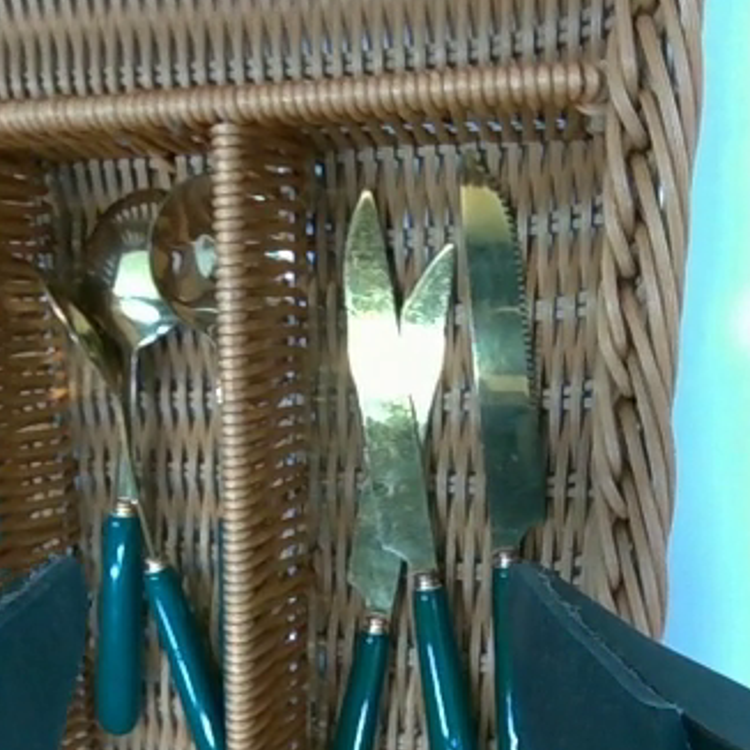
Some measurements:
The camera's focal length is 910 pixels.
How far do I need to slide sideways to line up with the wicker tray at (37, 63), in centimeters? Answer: It comes to 8.6 centimeters left.
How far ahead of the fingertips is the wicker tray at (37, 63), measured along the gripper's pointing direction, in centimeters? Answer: Around 19.4 centimeters forward.
